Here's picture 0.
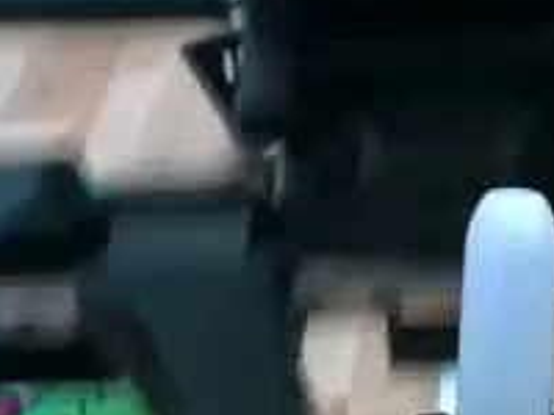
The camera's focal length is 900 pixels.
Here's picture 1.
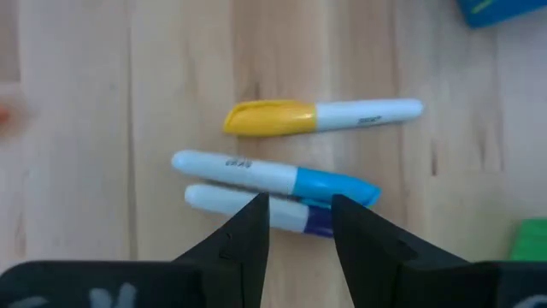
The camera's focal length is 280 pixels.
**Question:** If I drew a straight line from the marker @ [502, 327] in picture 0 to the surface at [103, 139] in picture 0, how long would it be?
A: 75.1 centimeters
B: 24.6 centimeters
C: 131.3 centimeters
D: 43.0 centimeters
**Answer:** D

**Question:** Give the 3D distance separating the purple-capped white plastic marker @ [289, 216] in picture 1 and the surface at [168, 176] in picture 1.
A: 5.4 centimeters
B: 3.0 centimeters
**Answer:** A

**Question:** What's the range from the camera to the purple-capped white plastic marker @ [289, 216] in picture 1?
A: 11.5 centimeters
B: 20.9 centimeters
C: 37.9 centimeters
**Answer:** A

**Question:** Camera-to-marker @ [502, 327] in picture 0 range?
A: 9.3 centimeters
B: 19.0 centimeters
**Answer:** A

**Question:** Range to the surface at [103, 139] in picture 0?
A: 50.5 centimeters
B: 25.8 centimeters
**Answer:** A

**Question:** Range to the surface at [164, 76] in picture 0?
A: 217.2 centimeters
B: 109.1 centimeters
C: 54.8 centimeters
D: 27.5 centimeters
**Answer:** C

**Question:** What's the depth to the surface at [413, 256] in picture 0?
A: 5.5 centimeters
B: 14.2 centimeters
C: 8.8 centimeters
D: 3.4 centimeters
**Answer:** B

